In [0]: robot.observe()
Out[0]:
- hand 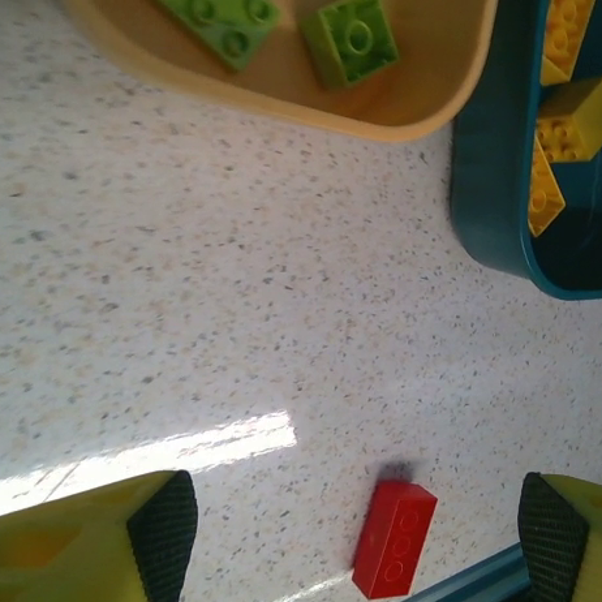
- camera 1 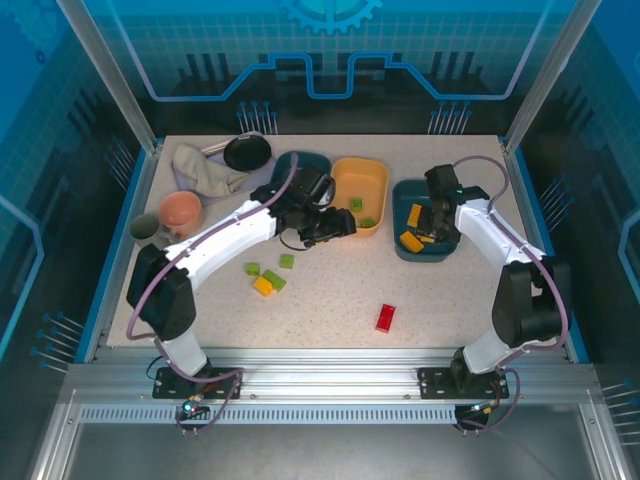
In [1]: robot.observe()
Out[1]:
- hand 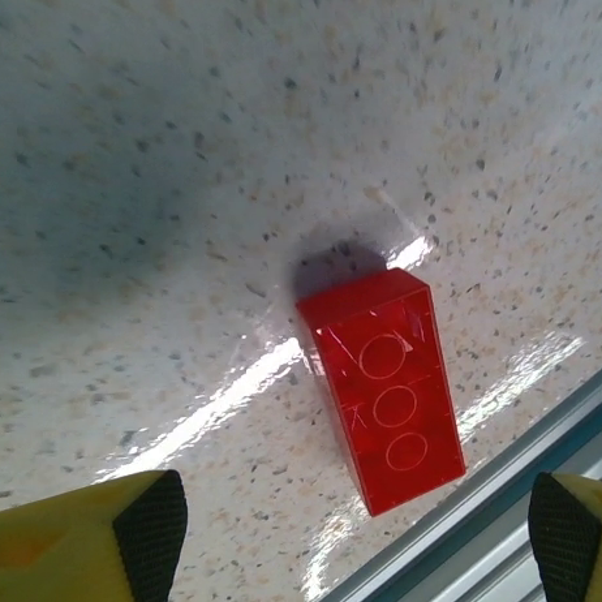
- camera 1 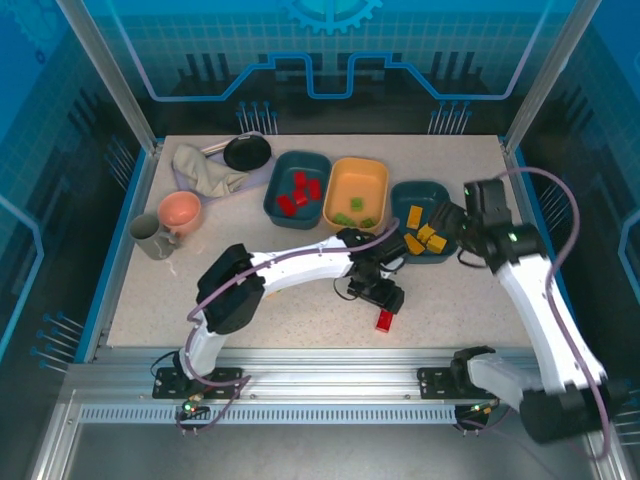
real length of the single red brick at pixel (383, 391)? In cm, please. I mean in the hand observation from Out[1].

Roughly 6.8 cm.

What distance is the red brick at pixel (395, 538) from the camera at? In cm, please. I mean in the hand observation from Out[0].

Somewhere near 29.5 cm.

